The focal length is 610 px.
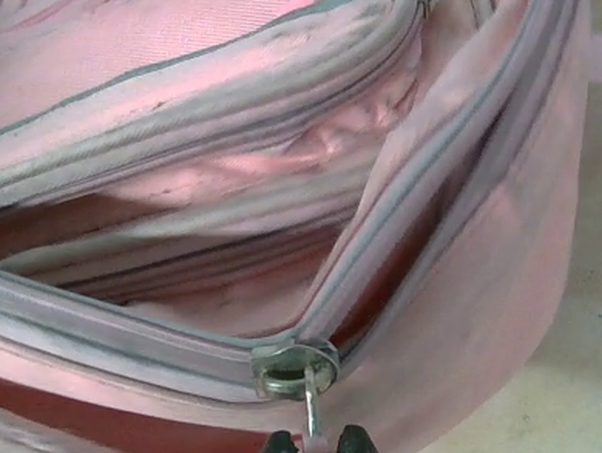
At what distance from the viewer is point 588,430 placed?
20.9 cm

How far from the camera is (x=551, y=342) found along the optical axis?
0.224 m

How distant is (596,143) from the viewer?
9.76 inches

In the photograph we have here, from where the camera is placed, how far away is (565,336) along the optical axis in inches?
8.79

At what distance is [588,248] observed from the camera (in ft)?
0.761
